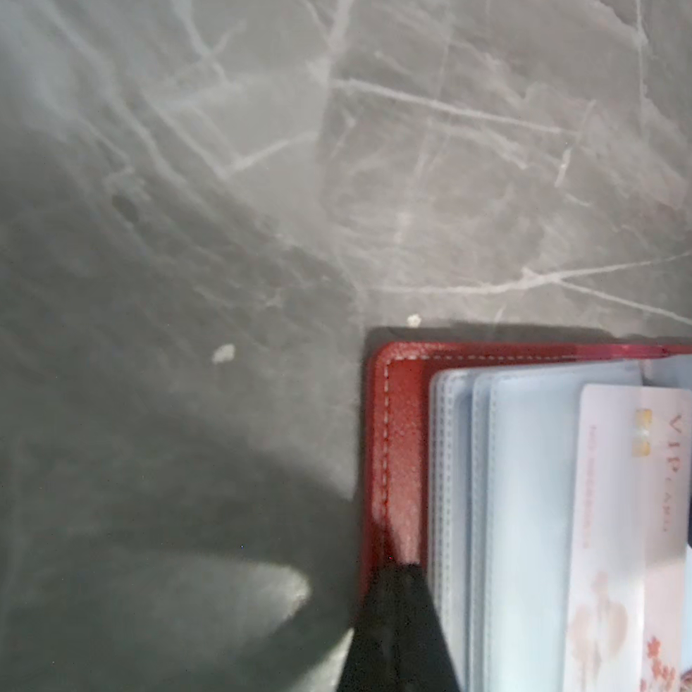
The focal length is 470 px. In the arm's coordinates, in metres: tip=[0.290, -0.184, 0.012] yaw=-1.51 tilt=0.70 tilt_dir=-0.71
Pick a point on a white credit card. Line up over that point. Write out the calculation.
White credit card: pixel (632, 486)
Spot straight below the gripper: (394, 588)
Error right in the picture ≈ 0.063 m
Error up in the picture ≈ 0.011 m
Picture right, in the arm's axes = (cos(yaw), sin(yaw)) = (cos(-1.51), sin(-1.51)) = (0.061, -0.998)
Picture up, in the arm's axes = (-sin(yaw), cos(yaw)) = (0.998, 0.061)
Move = error right × picture right + error up × picture up = 0.063 × (0.061, -0.998) + 0.011 × (0.998, 0.061) = (0.015, -0.062) m
New position = tip + move = (0.290, -0.184) + (0.015, -0.062) = (0.305, -0.246) m
Length of the move = √(0.015² + (-0.062)²) = 0.064 m
Lined up before the move (within 0.02 m)? 0.064 ≥ 0.02, so no
